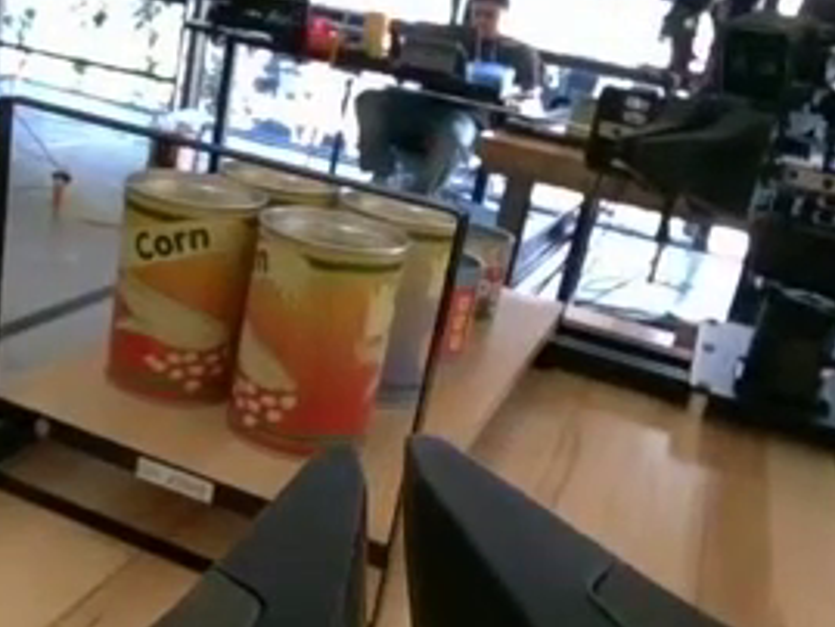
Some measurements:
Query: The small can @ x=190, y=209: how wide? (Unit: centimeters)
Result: 5.8 cm
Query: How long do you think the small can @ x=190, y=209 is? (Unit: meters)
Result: 0.104 m
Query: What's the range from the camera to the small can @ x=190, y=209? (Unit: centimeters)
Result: 44.8 cm
